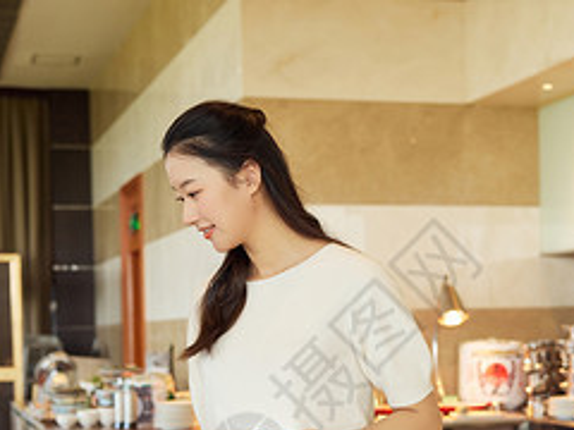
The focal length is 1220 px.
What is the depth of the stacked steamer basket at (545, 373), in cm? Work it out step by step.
Endpoints: (543, 339), (544, 400)
Actual size ≈ 32.5 cm
Apparent size = √((544 - 543)² + (400 - 339)²) = 61 px
Depth = focal length × actual size / apparent size = 1220 × 32.5 / 61 = 650.0 cm
